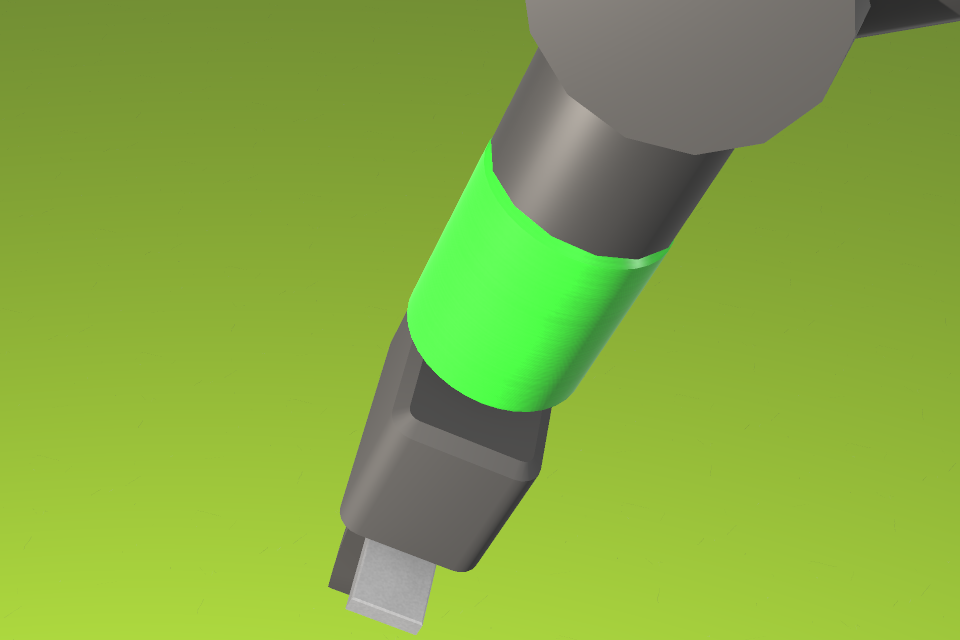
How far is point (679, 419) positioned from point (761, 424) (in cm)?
10.7

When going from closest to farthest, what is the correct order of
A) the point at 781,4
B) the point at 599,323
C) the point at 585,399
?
1. the point at 781,4
2. the point at 599,323
3. the point at 585,399

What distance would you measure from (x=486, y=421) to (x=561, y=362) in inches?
1.00

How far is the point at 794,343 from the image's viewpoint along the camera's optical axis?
196.8 cm

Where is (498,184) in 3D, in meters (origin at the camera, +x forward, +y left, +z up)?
(0.319, -0.004, 0.031)

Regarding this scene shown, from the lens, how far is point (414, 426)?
34.2 cm

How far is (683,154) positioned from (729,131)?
0.087 feet

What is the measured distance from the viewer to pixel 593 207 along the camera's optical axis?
304mm

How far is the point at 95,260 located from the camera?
2059 mm

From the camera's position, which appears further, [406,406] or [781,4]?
[406,406]

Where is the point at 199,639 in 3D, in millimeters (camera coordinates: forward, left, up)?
(1500, 300, -341)

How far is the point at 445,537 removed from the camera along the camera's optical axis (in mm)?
365

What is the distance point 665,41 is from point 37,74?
2433mm

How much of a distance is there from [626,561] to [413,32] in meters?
1.417

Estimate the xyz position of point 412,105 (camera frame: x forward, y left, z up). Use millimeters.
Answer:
(2484, 119, 379)

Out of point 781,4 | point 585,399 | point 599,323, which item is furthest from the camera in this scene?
point 585,399

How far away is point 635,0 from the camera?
0.261 meters

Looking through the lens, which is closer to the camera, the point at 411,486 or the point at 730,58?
the point at 730,58

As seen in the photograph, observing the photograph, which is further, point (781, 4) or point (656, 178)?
point (656, 178)

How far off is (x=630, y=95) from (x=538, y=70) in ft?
0.121

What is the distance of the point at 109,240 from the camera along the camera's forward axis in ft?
6.897

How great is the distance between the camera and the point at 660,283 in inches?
81.61

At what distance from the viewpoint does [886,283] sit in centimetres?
209.8
